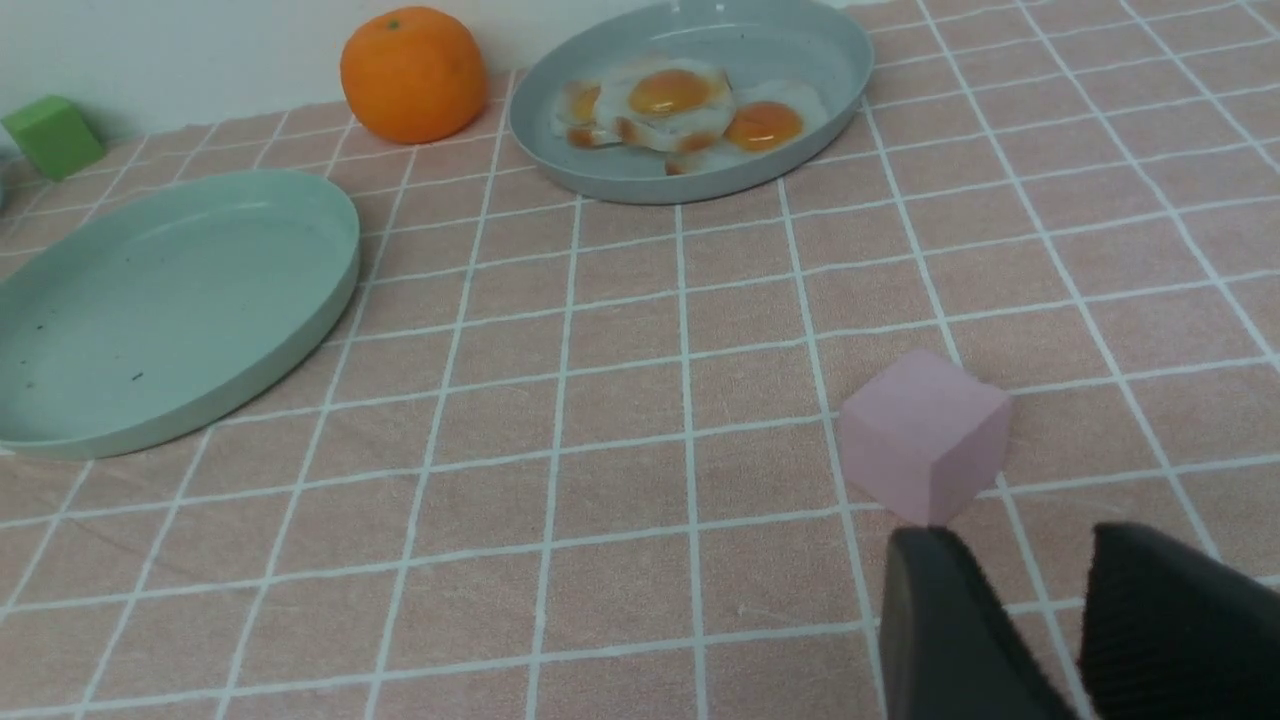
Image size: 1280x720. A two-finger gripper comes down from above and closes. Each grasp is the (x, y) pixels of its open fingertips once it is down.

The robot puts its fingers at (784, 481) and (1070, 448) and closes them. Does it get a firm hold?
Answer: Yes

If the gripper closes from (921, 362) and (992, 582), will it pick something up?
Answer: Yes

